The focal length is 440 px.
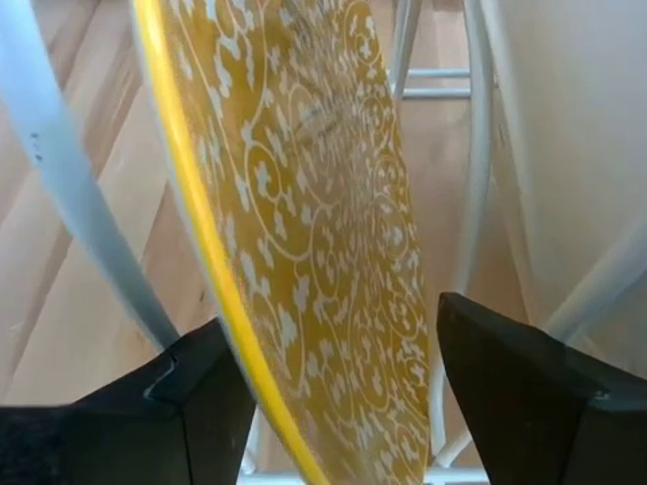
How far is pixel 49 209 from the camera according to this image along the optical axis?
253mm

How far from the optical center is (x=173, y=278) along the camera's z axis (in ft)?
0.741

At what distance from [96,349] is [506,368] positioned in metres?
0.193

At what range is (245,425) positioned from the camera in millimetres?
89

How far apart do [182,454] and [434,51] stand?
1.083 feet

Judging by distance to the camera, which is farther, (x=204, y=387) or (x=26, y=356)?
(x=26, y=356)

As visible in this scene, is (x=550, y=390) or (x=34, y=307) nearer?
(x=550, y=390)

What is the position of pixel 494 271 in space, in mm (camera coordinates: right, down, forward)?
(87, 15, 222)

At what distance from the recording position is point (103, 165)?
0.887 ft

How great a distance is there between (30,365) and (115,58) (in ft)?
0.773

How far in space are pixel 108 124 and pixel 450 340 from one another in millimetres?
277

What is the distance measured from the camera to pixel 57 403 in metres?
0.193

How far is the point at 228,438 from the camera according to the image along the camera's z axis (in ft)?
0.258

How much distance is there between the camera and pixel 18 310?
219mm

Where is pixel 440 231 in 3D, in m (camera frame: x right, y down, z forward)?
(0.063, -0.006, 0.236)

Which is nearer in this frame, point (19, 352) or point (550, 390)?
point (550, 390)

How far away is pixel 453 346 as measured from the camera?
0.316ft
